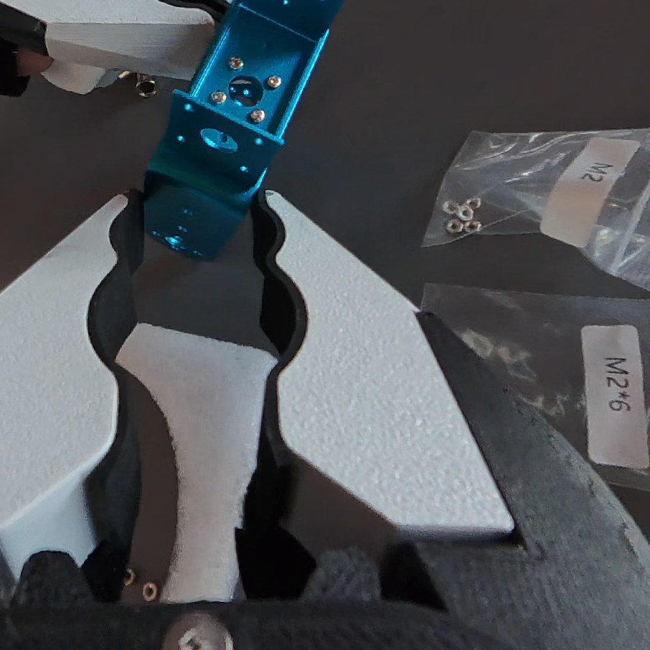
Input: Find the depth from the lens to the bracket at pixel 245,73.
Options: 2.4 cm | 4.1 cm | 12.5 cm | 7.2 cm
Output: 12.5 cm
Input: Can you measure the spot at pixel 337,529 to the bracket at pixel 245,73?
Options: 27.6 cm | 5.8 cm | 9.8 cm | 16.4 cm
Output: 9.8 cm
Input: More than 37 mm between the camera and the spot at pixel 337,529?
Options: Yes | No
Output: Yes
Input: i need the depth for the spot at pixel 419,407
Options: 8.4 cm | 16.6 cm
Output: 8.4 cm
